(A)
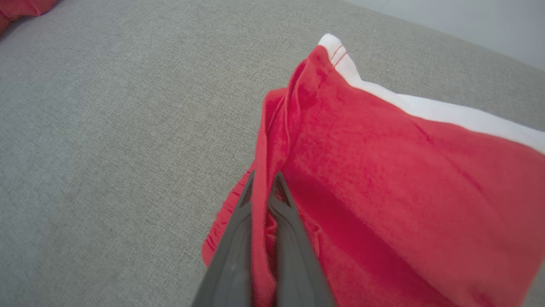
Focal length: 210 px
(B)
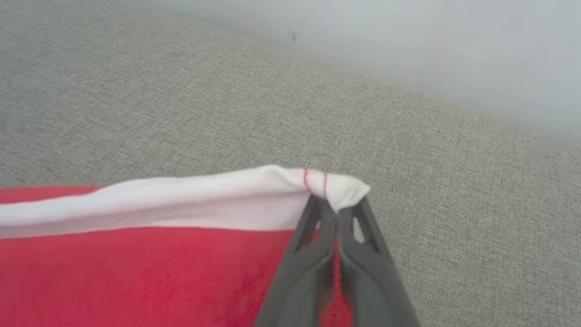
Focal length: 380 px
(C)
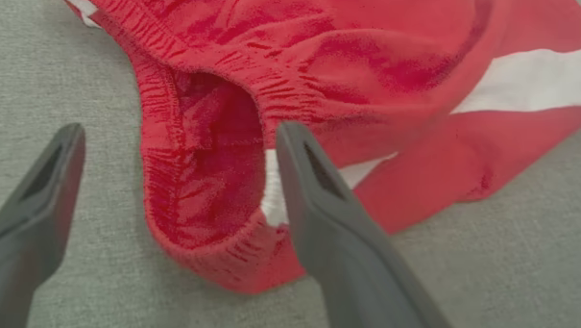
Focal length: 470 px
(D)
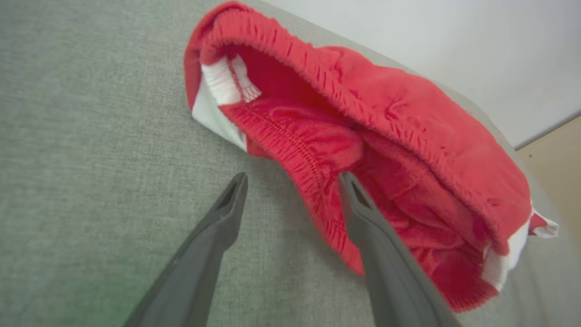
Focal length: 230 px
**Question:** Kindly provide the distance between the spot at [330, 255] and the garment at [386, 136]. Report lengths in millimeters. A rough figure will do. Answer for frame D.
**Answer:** 74

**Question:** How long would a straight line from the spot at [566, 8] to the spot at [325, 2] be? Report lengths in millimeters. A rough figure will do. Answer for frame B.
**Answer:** 212

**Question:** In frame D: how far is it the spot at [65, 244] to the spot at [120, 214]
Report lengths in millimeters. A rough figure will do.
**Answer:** 21

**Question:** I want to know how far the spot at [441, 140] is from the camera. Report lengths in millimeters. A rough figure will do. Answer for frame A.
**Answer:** 146

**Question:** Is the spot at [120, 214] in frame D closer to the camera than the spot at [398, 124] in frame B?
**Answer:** yes

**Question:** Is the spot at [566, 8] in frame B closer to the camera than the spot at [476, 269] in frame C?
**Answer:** no

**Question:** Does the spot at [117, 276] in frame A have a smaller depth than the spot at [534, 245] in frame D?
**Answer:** yes

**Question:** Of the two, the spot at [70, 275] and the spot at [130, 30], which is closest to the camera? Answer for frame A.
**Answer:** spot at [70, 275]

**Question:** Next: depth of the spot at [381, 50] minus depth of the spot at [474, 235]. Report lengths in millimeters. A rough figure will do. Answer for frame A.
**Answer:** 66

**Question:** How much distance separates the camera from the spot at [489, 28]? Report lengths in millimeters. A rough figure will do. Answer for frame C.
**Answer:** 272

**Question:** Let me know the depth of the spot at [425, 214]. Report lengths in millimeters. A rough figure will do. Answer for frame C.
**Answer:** 235

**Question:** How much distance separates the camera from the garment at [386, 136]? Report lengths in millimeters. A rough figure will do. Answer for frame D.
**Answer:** 110

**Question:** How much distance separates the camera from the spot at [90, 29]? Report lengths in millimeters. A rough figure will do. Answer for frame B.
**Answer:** 287

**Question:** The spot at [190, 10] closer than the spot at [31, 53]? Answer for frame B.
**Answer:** no

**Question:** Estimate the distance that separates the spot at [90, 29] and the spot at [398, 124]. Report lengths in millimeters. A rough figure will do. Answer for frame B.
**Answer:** 222

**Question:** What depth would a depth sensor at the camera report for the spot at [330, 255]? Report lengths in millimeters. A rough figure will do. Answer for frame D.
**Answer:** 129

